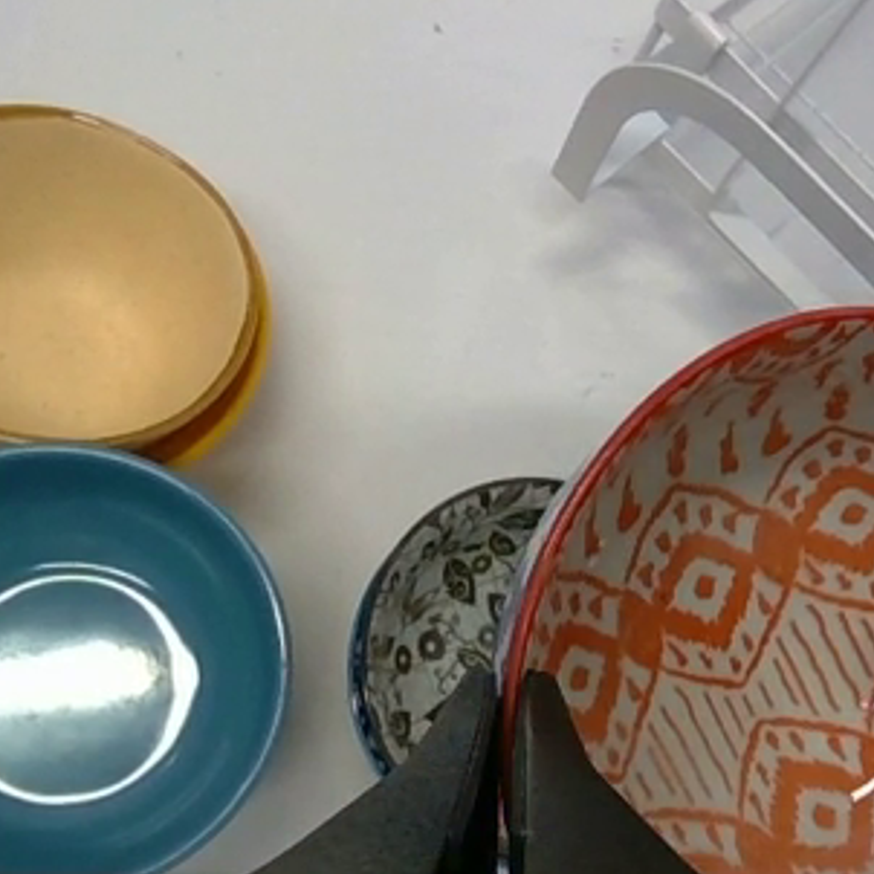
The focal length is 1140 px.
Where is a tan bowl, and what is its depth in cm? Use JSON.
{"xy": [44, 276], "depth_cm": 36.6}
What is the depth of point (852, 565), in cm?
20.8
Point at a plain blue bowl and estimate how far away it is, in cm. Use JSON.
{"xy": [36, 655], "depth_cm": 31.4}
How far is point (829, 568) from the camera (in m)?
0.208
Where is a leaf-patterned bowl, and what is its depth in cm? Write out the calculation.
Position in the image: (435, 597)
Opposite edges: (377, 765), (483, 484)
Apparent size = √((483 - 377)² + (765 - 484)²) = 300 px
Actual size ≈ 8.9 cm
Depth = focal length × actual size / apparent size = 1140 × 8.9 / 300 = 33.8 cm
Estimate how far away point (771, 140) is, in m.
0.314
